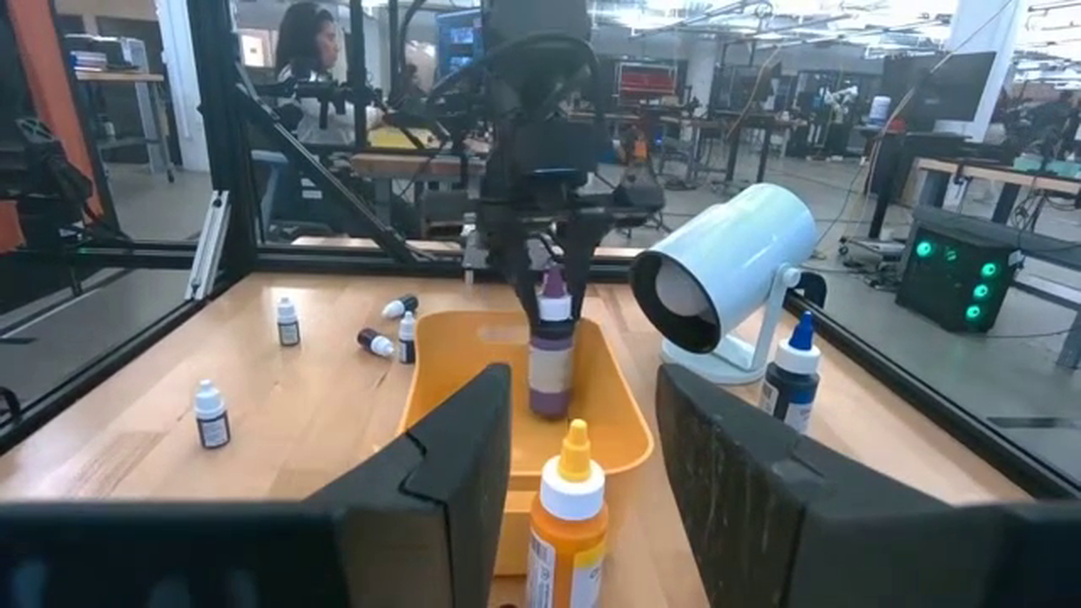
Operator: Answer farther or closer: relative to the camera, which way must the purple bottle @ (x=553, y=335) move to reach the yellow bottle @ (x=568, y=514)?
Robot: Closer
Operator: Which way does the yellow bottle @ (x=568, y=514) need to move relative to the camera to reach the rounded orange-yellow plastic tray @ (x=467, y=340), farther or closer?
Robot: Farther
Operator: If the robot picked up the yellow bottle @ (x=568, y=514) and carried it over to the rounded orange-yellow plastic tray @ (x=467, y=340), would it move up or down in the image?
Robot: Up
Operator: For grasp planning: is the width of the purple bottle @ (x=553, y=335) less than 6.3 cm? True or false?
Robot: True
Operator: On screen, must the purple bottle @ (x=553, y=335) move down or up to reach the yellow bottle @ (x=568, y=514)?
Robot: Down
